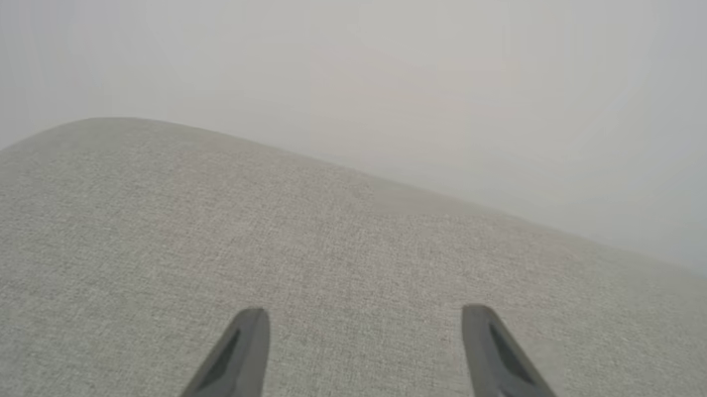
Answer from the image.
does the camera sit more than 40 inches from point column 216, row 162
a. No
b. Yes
a. No

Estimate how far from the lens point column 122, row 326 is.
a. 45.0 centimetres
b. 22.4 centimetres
b. 22.4 centimetres

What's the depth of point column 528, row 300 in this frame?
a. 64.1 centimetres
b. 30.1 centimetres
b. 30.1 centimetres

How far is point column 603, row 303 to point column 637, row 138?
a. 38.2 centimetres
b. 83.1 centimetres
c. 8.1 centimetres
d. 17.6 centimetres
a. 38.2 centimetres

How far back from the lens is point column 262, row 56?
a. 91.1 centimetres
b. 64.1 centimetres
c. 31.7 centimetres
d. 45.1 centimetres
b. 64.1 centimetres

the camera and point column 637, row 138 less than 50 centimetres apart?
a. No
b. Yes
a. No

